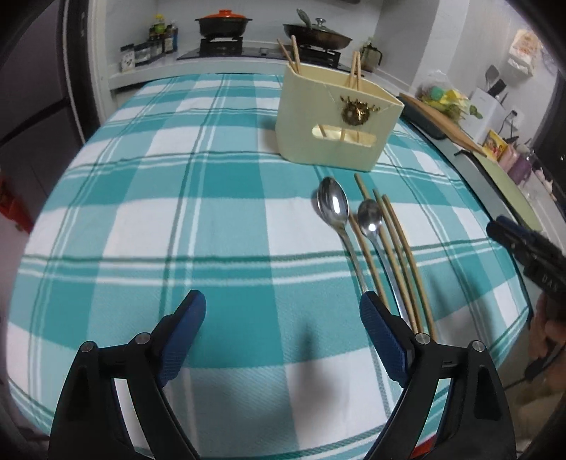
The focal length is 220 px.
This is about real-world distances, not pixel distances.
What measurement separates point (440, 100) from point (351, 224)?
34.55 inches

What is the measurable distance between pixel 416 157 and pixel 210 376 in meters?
0.518

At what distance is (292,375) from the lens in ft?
0.456

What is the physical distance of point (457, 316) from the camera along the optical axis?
184mm

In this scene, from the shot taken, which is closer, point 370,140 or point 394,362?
point 394,362

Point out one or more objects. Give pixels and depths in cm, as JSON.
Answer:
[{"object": "cream utensil holder", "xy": [336, 124], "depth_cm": 24.4}]

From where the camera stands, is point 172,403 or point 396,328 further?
point 172,403

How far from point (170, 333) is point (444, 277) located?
0.948 ft

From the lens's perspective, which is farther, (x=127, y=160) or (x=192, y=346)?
(x=127, y=160)

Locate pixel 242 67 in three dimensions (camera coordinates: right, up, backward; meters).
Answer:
(-0.125, 0.542, -0.551)

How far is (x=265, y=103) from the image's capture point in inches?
16.55

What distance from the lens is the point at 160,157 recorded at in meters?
0.264

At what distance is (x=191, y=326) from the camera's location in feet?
0.310

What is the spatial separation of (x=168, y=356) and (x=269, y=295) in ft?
0.377

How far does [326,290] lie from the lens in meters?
0.187

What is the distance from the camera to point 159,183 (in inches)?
9.20

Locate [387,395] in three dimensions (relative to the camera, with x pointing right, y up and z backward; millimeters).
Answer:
(89, -136, -130)

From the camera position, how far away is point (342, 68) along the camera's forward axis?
0.697 metres
